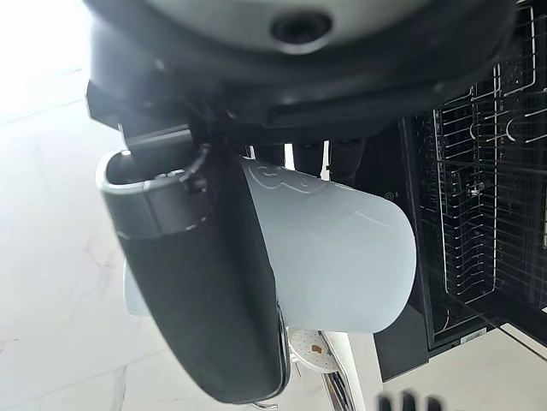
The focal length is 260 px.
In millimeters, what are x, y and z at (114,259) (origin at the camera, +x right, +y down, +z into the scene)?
(-476, 136, 774)

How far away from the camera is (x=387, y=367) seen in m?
0.425

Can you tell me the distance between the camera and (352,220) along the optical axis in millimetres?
107

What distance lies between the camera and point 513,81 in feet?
1.085

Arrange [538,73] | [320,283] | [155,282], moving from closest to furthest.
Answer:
[155,282]
[320,283]
[538,73]

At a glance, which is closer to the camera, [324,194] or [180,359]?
[180,359]

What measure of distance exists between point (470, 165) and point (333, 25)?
42.2cm

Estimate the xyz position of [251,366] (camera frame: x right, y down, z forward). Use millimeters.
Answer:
(-6, 47, 78)

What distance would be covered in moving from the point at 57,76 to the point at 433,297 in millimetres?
963

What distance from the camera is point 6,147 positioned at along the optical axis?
0.655 metres

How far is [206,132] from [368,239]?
0.257 feet

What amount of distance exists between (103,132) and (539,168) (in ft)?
3.039

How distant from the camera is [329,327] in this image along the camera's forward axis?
0.341 feet

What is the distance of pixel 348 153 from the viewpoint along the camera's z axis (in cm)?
13.2

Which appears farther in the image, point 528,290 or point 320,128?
point 528,290

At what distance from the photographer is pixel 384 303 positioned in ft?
0.363

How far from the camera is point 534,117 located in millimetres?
349

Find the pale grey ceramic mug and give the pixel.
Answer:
[330,257]
